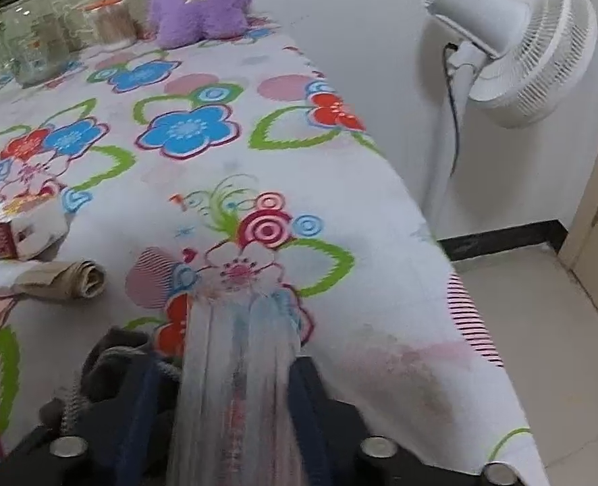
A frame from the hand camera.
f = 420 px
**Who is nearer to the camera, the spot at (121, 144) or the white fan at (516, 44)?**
The spot at (121, 144) sits closer.

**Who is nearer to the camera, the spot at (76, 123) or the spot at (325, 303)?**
The spot at (325, 303) sits closer.

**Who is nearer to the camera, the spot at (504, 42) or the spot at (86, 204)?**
The spot at (86, 204) sits closer.

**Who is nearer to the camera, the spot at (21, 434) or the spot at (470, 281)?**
The spot at (21, 434) sits closer.

